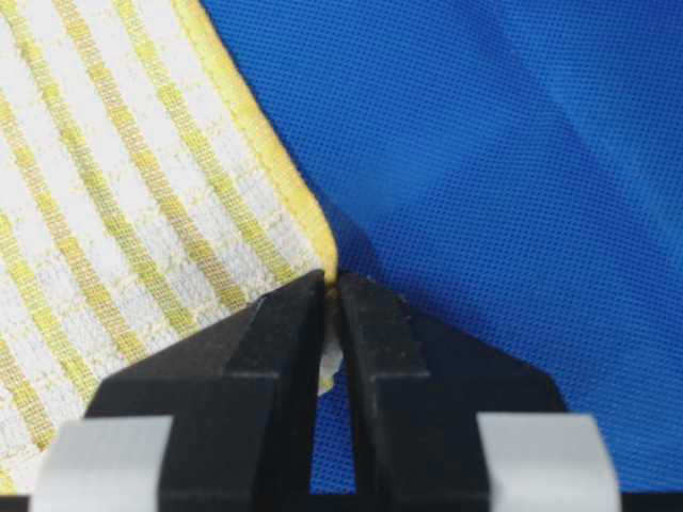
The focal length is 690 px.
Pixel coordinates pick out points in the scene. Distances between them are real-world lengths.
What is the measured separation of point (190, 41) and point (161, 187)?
39 millimetres

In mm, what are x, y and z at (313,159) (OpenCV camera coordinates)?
(-6, -26, 168)

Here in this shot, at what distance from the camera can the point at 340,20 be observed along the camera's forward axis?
169mm

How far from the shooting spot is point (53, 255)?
0.170 m

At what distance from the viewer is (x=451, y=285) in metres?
0.161

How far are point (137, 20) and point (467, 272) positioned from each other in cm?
10.6

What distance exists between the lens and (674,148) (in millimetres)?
164

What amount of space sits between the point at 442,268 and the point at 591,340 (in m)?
0.038

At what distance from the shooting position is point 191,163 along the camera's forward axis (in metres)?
0.174

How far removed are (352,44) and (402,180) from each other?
0.118 ft

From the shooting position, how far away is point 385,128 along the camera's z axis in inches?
6.53

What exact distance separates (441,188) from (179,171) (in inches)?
2.55

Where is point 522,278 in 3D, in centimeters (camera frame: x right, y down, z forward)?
(4.3, 0.3, 16.1)

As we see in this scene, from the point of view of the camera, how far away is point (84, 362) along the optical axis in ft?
0.549

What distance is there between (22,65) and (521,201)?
0.423 ft

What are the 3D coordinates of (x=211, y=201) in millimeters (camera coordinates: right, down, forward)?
(-31, -16, 172)

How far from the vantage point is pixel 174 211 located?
0.172 m

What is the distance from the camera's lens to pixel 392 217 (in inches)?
6.42
